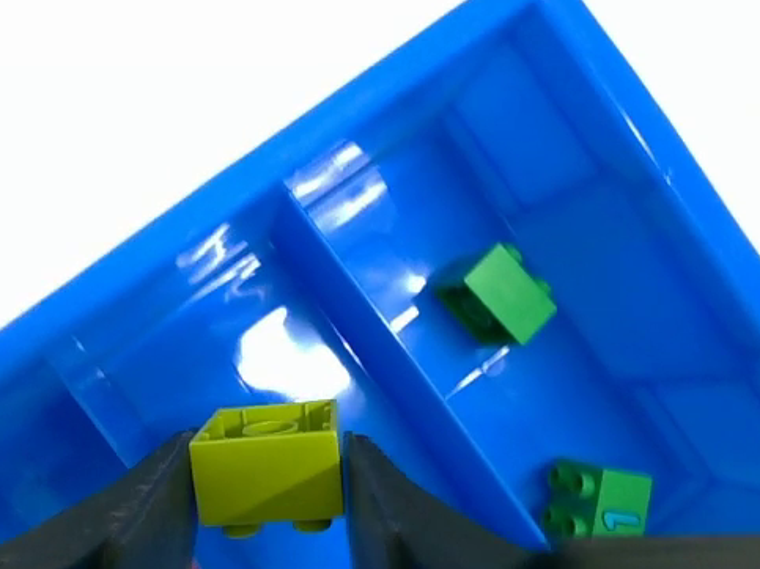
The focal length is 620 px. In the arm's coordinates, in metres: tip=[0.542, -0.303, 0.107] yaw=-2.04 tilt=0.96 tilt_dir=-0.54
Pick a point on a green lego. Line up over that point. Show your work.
Green lego: at (266, 462)
Going straight down, the gripper lands at: (270, 445)
Offset right in the picture ≈ -0.002 m
Offset up in the picture ≈ -0.002 m
Picture right, in the arm's axes = (cos(yaw), sin(yaw)) = (cos(-2.04), sin(-2.04)) = (-0.452, -0.892)
Picture up, in the arm's axes = (-sin(yaw), cos(yaw)) = (0.892, -0.452)
Move = offset right · picture right + offset up · picture up = -0.002 · (-0.452, -0.892) + (-0.002) · (0.892, -0.452) = (-0.001, 0.003) m
New position = tip + move = (0.542, -0.303) + (-0.001, 0.003) = (0.541, -0.300) m
Length of the move = √((-0.001)² + 0.003²) = 0.003 m
Lined up to begin with (within 0.02 m)? 0.003 < 0.02, so yes
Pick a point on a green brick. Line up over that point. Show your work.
Green brick: at (598, 502)
Going straight down, the gripper lands at: (270, 445)
Offset right in the picture ≈ 0.117 m
Offset up in the picture ≈ -0.023 m
Picture right, in the arm's axes = (cos(yaw), sin(yaw)) = (cos(-2.04), sin(-2.04)) = (-0.452, -0.892)
Picture up, in the arm's axes = (-sin(yaw), cos(yaw)) = (0.892, -0.452)
Move = offset right · picture right + offset up · picture up = 0.117 · (-0.452, -0.892) + (-0.023) · (0.892, -0.452) = (-0.073, -0.094) m
New position = tip + move = (0.542, -0.303) + (-0.073, -0.094) = (0.469, -0.397) m
Length of the move = √((-0.073)² + (-0.094)²) = 0.119 m
Lined up to begin with (within 0.02 m)? 0.119 ≥ 0.02, so no
